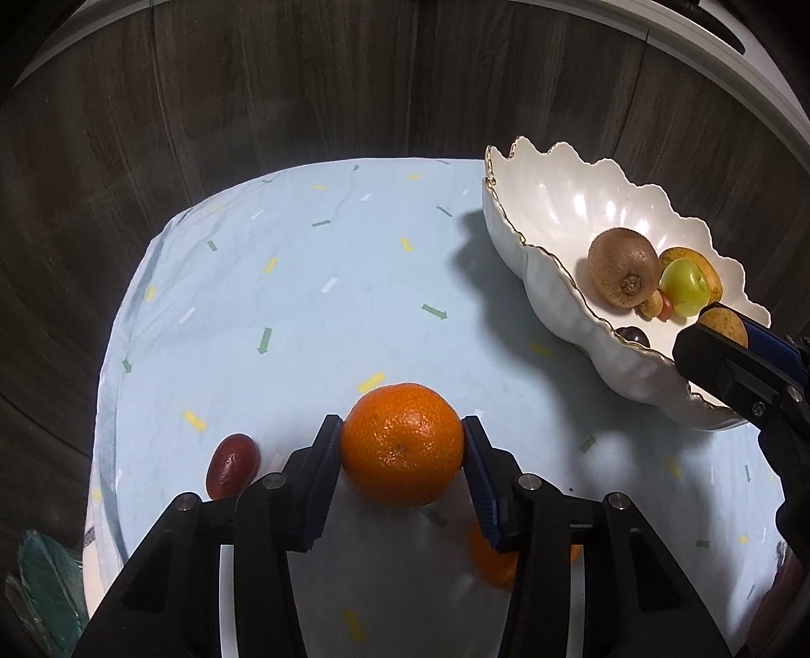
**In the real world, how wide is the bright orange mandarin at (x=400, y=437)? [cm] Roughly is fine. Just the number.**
4

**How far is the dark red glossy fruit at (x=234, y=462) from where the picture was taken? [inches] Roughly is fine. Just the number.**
4

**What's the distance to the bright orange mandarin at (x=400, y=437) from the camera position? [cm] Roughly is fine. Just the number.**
10

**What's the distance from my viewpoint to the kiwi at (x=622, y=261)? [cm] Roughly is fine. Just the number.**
16

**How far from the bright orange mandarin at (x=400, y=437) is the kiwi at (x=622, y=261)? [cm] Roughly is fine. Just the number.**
17

